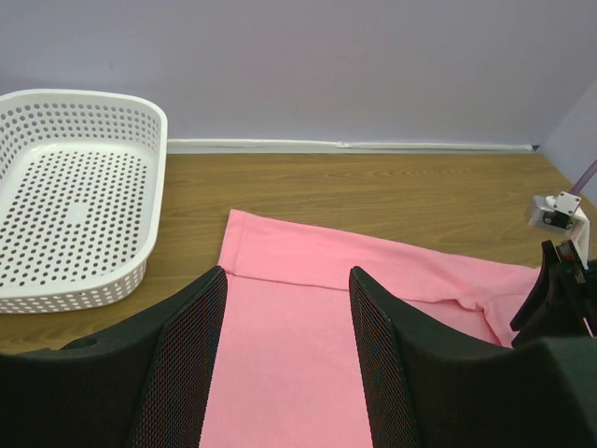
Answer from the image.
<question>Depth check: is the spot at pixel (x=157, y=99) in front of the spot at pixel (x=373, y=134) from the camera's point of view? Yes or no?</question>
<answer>yes</answer>
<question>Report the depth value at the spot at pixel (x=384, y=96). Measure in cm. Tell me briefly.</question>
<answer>That's 71 cm.</answer>
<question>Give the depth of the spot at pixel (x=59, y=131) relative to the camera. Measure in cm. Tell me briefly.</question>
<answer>I'd say 57 cm.</answer>
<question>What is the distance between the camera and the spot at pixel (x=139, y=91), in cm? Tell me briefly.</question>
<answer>Approximately 59 cm.</answer>
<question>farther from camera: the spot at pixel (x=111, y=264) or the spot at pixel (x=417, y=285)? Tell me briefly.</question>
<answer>The spot at pixel (x=417, y=285) is further.</answer>
